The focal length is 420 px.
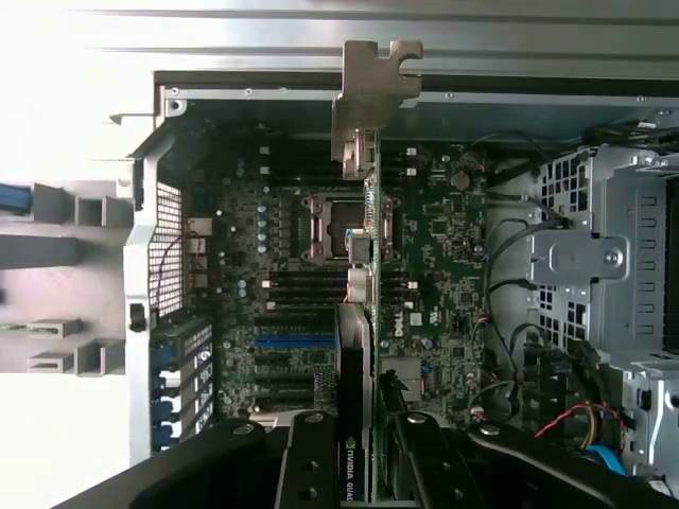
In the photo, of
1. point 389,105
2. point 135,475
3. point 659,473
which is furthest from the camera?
point 659,473

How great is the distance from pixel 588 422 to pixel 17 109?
0.645m

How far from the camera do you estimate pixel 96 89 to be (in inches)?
17.54

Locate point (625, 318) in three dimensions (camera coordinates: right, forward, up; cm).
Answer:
(25.3, 36.5, -5.2)

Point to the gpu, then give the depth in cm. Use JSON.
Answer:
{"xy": [371, 278], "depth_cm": 14.8}

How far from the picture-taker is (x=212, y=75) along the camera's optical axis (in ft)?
0.926

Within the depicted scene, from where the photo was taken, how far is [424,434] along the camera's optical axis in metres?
0.097

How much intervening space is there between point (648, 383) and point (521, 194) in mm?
216

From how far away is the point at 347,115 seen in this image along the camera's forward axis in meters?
0.137

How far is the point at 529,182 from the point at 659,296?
6.55 inches

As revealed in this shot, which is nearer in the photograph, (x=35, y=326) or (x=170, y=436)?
(x=170, y=436)

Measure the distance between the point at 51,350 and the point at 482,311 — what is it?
0.461m

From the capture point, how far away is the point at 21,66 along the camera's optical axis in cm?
44.4

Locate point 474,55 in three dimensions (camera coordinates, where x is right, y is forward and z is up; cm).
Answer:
(15.0, 45.6, 22.4)

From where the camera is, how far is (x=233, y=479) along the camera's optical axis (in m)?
0.092

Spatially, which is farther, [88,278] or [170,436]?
[88,278]

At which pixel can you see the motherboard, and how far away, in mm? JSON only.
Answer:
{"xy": [278, 292], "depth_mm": 430}

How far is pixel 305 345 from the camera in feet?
1.429

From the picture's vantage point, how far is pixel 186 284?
1.325 ft
